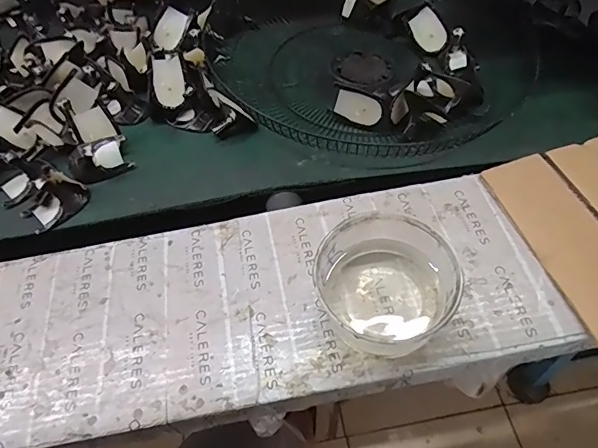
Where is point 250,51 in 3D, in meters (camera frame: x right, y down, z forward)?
(-0.073, -0.261, 0.693)

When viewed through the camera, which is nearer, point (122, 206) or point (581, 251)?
point (581, 251)

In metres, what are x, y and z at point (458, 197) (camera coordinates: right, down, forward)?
(0.168, -0.028, 0.484)

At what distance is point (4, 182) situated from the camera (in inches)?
22.58

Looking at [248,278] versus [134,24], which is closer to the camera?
[248,278]

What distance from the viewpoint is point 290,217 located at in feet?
1.601

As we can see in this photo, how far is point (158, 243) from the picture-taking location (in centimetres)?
48.5

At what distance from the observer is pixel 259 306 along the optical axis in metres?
0.429

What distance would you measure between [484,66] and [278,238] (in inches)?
16.16

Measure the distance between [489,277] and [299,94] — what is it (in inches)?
13.91

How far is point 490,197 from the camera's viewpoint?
477mm

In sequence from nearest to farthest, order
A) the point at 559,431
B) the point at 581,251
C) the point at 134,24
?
the point at 581,251, the point at 134,24, the point at 559,431

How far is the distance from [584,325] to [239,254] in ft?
1.043

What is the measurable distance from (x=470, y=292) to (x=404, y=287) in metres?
0.061

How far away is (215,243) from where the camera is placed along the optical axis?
0.476m

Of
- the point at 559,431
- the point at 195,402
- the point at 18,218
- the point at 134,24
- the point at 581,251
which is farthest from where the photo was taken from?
the point at 559,431

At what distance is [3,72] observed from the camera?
0.667 metres

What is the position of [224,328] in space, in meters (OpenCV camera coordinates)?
(-0.069, 0.096, 0.421)

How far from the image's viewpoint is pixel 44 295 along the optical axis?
455mm

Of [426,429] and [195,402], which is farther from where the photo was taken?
[426,429]

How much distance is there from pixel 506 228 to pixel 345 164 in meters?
0.197

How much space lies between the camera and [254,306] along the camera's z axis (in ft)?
1.412

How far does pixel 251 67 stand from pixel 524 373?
94.2cm
